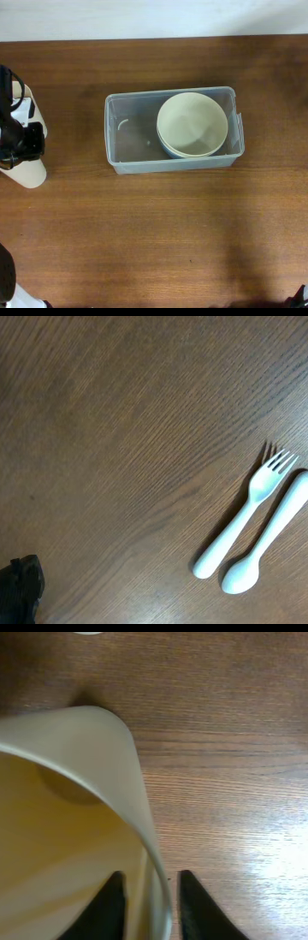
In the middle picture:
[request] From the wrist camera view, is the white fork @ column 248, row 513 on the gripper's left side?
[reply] nope
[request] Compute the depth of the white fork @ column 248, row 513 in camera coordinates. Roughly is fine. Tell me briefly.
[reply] Roughly 0.26 m from the viewpoint.
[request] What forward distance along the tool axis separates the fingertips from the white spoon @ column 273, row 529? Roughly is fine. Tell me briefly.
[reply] Close to 0.15 m.
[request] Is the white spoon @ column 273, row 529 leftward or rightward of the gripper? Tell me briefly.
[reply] Right for the white spoon @ column 273, row 529.
